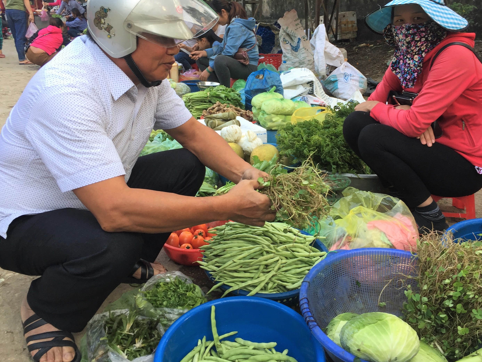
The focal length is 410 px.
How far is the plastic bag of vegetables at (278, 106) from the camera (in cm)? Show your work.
Edges: (261, 106), (295, 107)
Actual size ≈ 37.1 cm
Size in the image = sqrt((295 - 261)^2 + (107 - 106)^2) = 34 px
Depth = focal length * actual size / size in the image = 410 * 37.1 / 34 = 447.4 cm
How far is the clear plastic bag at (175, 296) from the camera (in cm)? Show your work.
Edges: (142, 314), (191, 281)
Actual size ≈ 27.2 cm
Size in the image = sqrt((191 - 142)^2 + (314 - 281)^2) = 59 px
Depth = focal length * actual size / size in the image = 410 * 27.2 / 59 = 189.0 cm
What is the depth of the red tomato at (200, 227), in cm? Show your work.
Edges: (190, 229), (207, 228)
Actual size ≈ 11.5 cm
Size in the image = sqrt((207 - 190)^2 + (229 - 228)^2) = 17 px
Depth = focal length * actual size / size in the image = 410 * 11.5 / 17 = 277.4 cm
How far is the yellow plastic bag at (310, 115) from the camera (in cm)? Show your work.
Edges: (291, 116), (331, 113)
Actual size ≈ 39.6 cm
Size in the image = sqrt((331 - 291)^2 + (116 - 113)^2) = 40 px
Depth = focal length * actual size / size in the image = 410 * 39.6 / 40 = 405.9 cm
